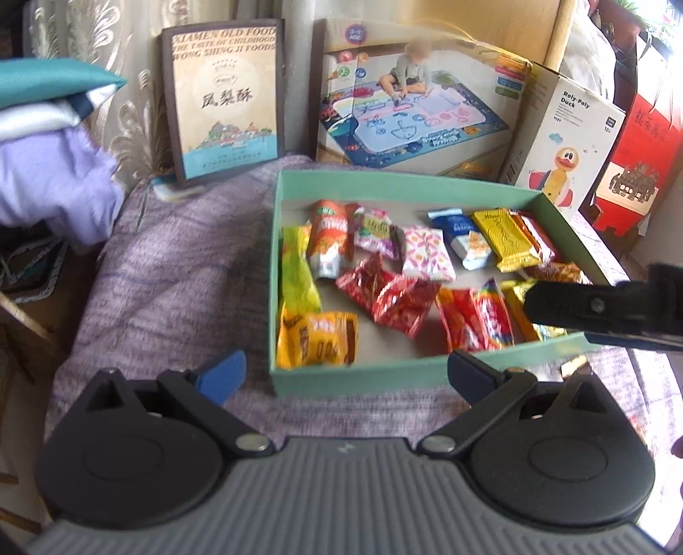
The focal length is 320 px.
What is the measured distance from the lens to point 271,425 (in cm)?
21.4

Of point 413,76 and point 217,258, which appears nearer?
point 217,258

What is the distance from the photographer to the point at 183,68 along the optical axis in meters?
0.298

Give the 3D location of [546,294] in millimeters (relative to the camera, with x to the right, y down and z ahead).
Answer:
(85, 8, 114)

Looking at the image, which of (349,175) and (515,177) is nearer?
(349,175)

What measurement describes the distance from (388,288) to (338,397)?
107mm

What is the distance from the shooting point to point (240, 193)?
0.383 m

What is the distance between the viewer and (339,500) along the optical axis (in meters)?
0.045

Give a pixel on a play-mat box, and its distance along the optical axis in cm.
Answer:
(409,111), 40.8 cm

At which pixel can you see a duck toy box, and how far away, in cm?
(559, 141), 35.5 cm

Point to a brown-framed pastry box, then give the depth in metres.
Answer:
[226, 98], 0.356 metres

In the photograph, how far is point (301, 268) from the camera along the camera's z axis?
288 mm

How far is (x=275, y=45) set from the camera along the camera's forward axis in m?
0.343

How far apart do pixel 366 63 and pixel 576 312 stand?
0.398 m

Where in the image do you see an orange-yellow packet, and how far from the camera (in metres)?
(316,339), 0.230 metres

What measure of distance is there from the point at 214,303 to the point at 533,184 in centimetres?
47.0

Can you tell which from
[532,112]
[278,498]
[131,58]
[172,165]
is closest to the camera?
[278,498]

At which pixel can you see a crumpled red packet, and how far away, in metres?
(394, 294), 0.287 metres

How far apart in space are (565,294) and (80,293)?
616mm

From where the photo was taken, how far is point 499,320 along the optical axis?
0.271 metres

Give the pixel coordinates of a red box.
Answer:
(636,157)

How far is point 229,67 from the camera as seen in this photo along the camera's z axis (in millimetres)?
331

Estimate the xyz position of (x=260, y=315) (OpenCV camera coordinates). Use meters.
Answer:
(-0.075, 0.037, 0.277)
